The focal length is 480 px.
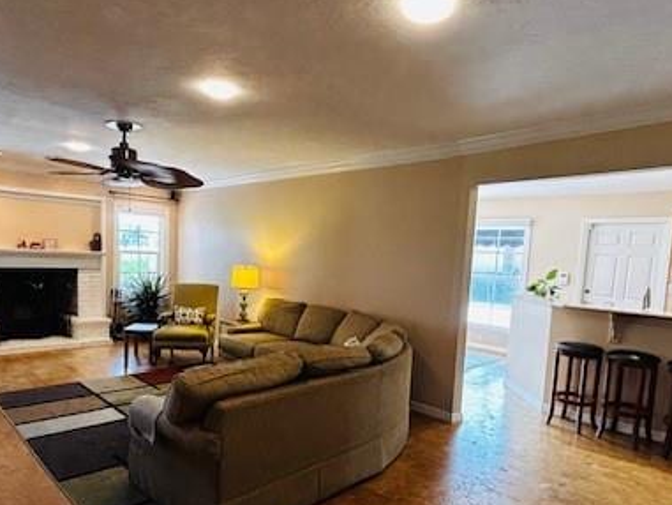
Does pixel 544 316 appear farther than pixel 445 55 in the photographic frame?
Yes

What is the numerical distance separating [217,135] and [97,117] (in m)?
0.99

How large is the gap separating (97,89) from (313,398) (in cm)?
251

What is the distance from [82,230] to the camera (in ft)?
23.0

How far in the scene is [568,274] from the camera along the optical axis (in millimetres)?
7079

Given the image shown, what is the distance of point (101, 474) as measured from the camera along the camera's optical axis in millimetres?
2925

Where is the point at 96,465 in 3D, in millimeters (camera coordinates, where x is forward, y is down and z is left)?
(3036, 1432, 1609)

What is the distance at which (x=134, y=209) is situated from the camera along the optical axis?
7.52 metres

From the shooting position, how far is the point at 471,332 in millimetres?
8198

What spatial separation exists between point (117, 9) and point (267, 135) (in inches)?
87.8

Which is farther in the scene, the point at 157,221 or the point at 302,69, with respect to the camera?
the point at 157,221

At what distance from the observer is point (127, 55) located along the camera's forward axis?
108 inches

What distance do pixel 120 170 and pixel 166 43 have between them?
55.0 inches

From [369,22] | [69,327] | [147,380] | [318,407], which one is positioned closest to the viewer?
[369,22]

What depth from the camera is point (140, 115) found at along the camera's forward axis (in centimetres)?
394

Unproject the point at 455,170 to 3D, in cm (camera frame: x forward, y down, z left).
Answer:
(443, -71, -107)

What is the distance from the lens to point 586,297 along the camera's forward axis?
22.8 ft

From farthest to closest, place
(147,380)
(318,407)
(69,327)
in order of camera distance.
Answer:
(69,327), (147,380), (318,407)

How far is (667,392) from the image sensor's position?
4.06m

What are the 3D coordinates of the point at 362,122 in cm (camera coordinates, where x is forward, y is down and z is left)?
(387, -99, -20)

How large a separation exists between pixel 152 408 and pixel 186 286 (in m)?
3.88

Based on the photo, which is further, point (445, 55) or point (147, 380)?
point (147, 380)

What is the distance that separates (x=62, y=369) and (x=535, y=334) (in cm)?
534
